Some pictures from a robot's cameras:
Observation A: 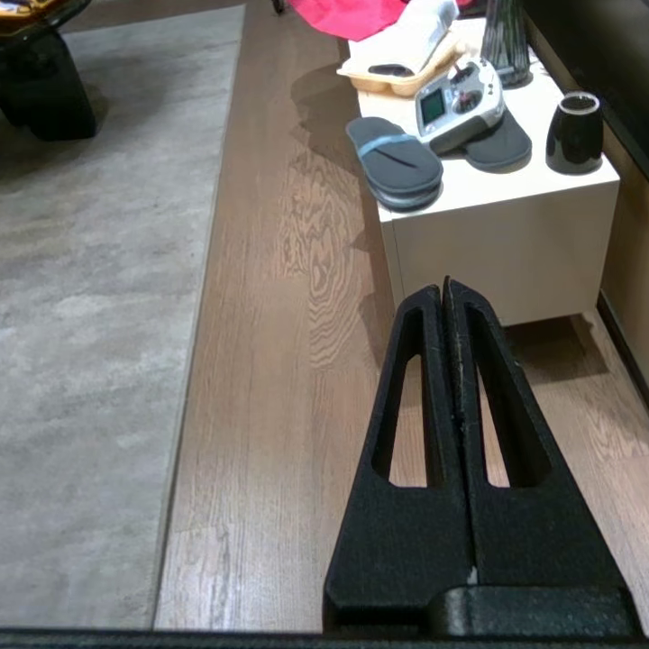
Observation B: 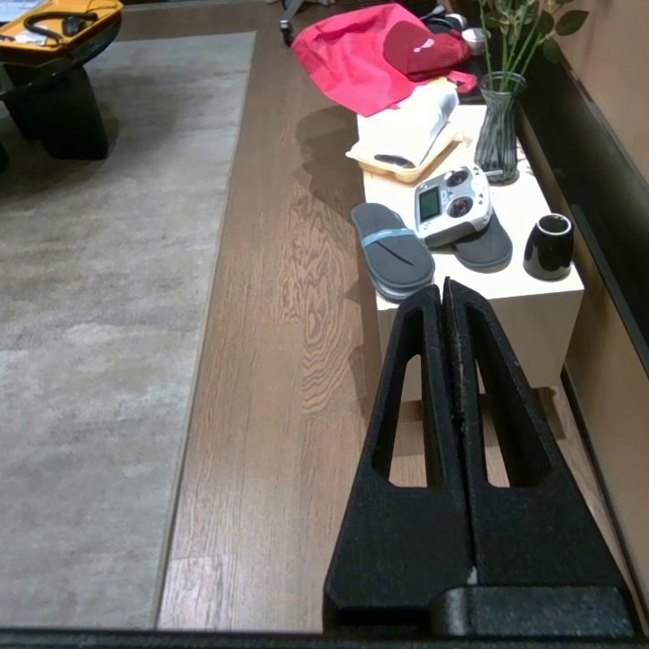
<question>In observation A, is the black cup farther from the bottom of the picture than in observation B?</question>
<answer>yes</answer>
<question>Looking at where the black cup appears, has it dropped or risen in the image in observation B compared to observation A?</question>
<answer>dropped</answer>
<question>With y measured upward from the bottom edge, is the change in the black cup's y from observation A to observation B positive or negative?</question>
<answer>negative</answer>
